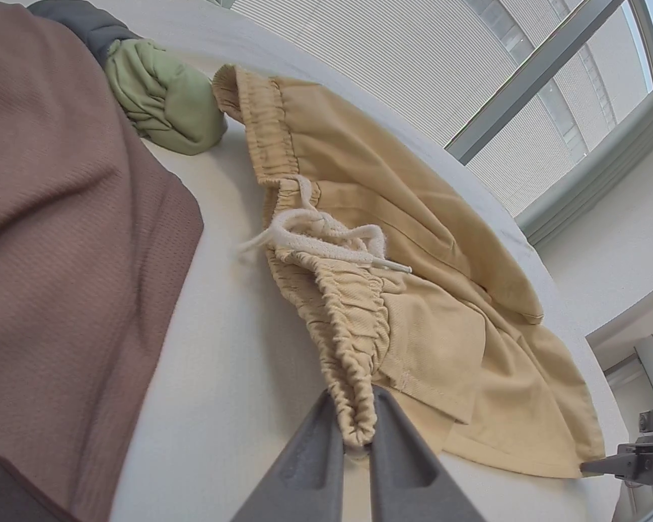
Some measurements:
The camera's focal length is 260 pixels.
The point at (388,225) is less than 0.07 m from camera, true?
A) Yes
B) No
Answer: B
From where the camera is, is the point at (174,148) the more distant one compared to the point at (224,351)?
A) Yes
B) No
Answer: A
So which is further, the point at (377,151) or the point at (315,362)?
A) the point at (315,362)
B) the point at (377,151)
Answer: B
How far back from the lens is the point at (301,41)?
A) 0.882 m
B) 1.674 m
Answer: A
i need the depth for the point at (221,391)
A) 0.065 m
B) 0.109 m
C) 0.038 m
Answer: B
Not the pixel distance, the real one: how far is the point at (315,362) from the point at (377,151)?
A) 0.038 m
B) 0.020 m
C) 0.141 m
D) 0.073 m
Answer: C
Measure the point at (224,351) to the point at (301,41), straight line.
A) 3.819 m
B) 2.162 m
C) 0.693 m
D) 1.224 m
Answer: D
